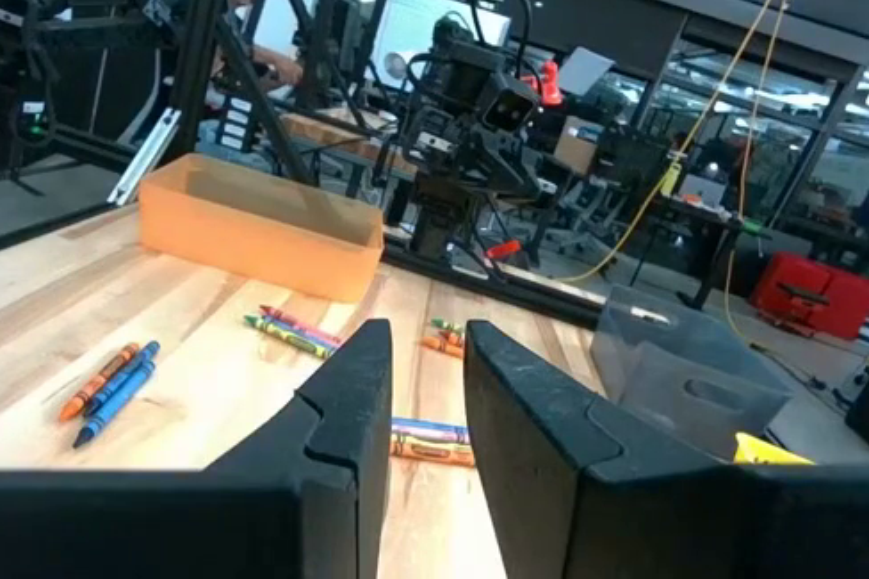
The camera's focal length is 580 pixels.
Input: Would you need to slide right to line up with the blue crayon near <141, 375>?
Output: no
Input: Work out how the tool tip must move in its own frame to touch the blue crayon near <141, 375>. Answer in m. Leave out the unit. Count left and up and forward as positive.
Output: (0.18, -0.15, 0.24)
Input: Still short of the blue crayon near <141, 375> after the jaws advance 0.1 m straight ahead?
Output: yes
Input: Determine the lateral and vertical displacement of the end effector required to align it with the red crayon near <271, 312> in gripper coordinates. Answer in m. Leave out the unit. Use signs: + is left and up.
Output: (0.12, -0.17)
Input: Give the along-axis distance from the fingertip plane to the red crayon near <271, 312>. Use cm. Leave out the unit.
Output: 38
